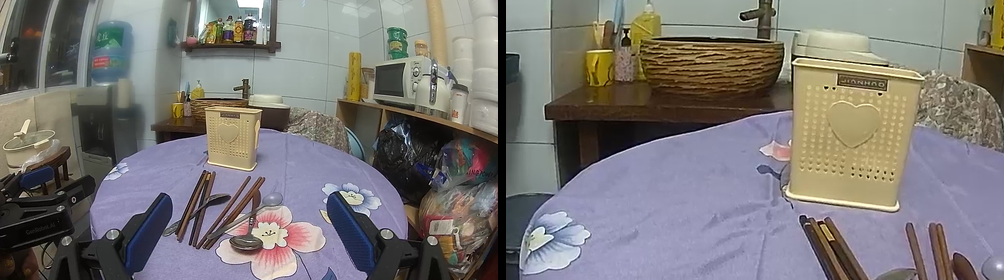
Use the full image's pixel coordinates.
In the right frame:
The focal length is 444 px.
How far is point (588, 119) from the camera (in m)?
0.991
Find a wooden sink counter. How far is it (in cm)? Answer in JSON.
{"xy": [666, 105], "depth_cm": 99.9}
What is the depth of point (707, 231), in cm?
41.5
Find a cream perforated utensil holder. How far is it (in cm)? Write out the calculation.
Pixel: (852, 144)
Opposite edges: (793, 127), (909, 141)
Apparent size = √((909 - 793)² + (141 - 127)²) = 117 px
True size ≈ 12.7 cm
Depth = focal length · true size / apparent size = 444 · 12.7 / 117 = 48.2 cm
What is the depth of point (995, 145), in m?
1.038
